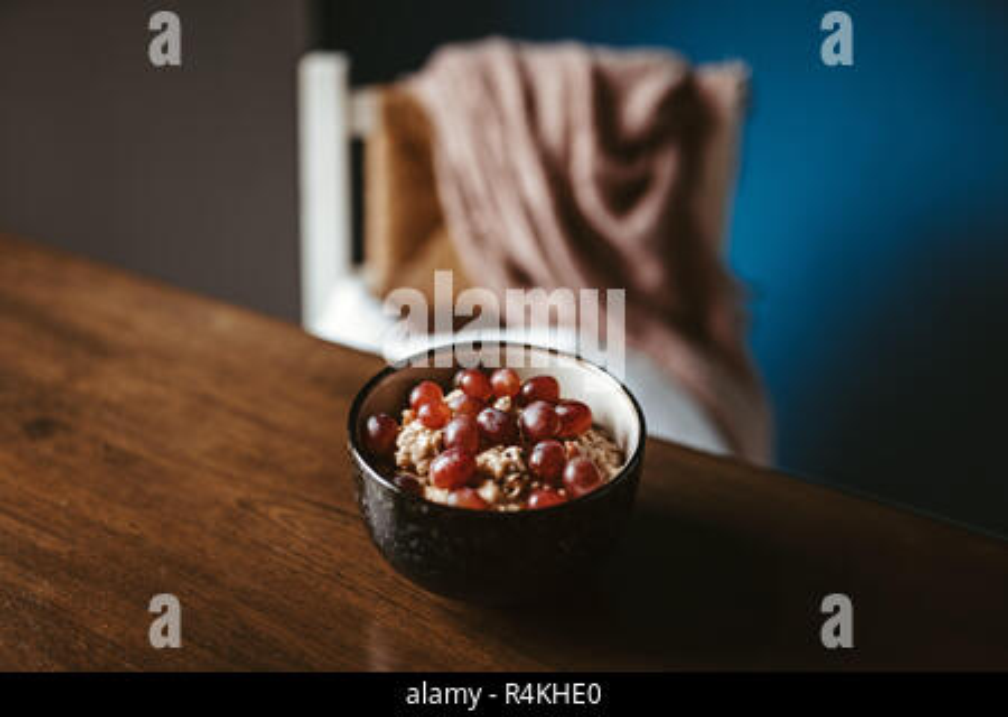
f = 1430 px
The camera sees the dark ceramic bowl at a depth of 74.8 cm.
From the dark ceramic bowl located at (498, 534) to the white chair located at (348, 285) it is 77.8 cm.
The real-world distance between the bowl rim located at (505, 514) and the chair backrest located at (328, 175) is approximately 91.1 cm.
